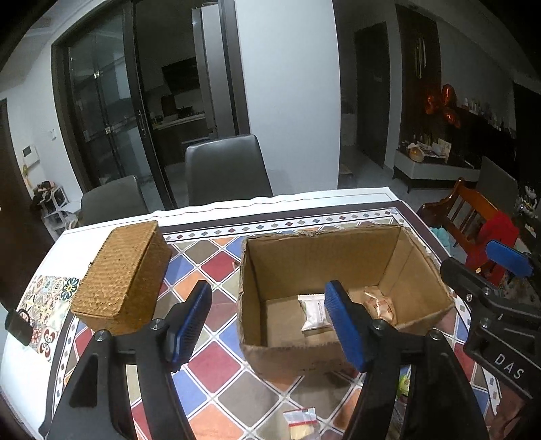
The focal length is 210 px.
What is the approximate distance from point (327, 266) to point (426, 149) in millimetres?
2375

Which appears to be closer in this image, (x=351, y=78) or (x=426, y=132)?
(x=426, y=132)

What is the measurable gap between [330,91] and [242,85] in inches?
21.36

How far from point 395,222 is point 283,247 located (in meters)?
0.396

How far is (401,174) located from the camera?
2082 mm

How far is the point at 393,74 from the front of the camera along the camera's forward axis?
1.595 meters

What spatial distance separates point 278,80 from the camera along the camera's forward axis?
1001 mm

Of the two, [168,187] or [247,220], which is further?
[168,187]

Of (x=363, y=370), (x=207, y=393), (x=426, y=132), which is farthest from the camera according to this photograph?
(x=426, y=132)

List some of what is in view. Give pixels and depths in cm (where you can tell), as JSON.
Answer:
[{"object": "open cardboard box", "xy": [338, 250], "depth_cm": 27.9}, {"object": "white packet", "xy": [314, 313], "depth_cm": 29.7}, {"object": "closed woven wicker box", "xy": [125, 274], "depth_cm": 30.7}, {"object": "orange-printed wrapped snack", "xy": [379, 306], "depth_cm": 26.4}, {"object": "small clear bag", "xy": [301, 420]}]

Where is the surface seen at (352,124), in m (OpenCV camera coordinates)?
(1.417, -1.770, 2.969)

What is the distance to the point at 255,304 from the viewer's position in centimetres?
28.6

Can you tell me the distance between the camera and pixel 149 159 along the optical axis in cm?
131.9

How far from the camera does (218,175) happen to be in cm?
95.9

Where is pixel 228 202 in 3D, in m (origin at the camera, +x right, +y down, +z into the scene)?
(-0.125, -0.085, 0.640)

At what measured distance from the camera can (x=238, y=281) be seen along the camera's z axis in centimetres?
40.1

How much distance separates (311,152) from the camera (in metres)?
1.318

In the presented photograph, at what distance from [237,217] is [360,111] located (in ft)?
10.871
